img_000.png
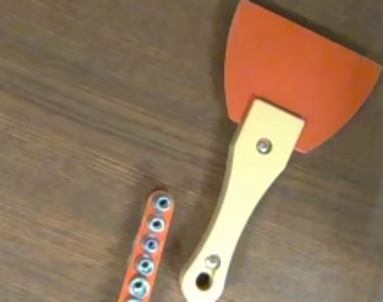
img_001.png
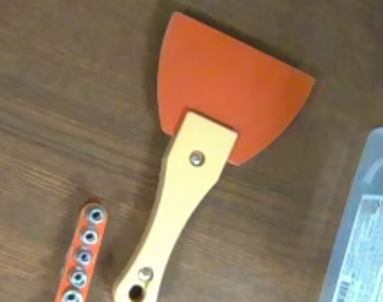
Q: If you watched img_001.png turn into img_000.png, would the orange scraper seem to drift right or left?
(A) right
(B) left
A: A
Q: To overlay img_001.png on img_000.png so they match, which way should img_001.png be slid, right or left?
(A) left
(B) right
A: B
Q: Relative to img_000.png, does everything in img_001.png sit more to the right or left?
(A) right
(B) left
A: B
